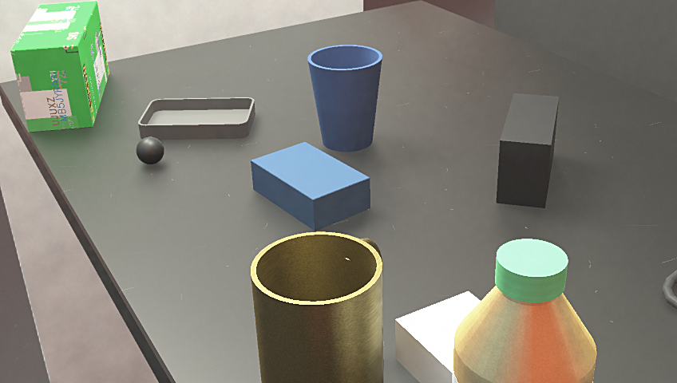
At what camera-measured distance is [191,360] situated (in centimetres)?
54.8

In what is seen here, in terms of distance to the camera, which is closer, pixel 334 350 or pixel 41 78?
pixel 334 350

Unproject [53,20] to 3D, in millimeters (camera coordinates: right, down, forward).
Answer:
(-310, -186, 922)

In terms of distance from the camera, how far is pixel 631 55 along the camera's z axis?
1.13 meters

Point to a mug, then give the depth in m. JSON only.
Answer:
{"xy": [320, 326], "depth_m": 0.442}

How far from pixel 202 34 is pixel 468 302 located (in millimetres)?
889

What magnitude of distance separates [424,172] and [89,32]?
1.333ft

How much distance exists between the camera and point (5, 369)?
1823 mm

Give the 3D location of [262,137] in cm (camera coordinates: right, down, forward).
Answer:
(-7.6, -5.4, 84.8)

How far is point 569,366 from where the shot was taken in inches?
14.23

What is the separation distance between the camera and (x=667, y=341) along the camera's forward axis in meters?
0.55

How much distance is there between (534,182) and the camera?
69.6 centimetres

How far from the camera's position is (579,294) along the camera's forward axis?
59.6 centimetres

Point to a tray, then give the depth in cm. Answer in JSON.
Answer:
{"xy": [198, 118], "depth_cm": 88.9}

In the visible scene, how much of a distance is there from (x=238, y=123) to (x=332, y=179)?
182 mm

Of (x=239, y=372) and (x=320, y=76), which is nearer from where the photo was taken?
(x=239, y=372)

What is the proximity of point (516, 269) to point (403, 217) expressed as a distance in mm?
345

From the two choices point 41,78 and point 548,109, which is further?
point 41,78

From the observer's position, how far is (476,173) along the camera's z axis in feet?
2.51
